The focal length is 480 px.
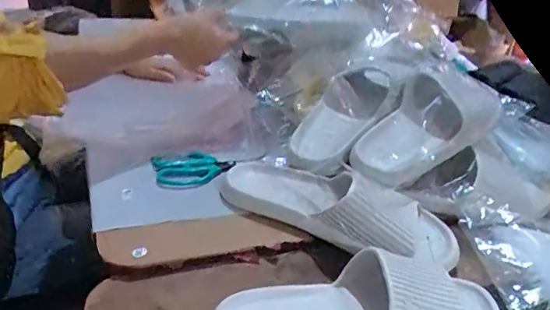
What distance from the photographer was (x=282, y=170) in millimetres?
633

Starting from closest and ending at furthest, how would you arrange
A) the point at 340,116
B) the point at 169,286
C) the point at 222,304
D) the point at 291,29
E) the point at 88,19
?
1. the point at 222,304
2. the point at 169,286
3. the point at 340,116
4. the point at 291,29
5. the point at 88,19

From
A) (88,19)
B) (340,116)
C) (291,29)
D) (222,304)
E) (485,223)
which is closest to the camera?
(222,304)

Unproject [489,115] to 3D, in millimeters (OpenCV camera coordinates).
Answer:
(304, -56, 682)

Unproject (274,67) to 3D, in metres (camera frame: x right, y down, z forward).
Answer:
(-0.001, -0.145, 0.798)

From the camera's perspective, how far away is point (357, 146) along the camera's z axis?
625 millimetres

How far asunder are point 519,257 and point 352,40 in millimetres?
468

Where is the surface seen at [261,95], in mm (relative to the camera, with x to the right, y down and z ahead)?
(-20, -89, 715)

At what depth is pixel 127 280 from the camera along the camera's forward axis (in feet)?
1.615

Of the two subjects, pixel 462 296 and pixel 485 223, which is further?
pixel 485 223

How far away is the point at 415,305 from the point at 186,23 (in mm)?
497

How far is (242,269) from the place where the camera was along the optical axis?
1.720 ft

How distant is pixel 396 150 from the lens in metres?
0.616

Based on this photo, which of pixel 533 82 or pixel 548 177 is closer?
pixel 548 177

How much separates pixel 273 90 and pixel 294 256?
0.967ft

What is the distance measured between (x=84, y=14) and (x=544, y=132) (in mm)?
1051

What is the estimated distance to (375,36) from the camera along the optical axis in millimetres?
903

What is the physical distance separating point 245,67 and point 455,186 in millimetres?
414

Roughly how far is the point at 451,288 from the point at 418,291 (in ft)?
0.172

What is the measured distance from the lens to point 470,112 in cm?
64.2

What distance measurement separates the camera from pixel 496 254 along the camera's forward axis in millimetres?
552

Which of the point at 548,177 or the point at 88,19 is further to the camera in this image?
the point at 88,19

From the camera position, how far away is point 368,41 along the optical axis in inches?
35.04
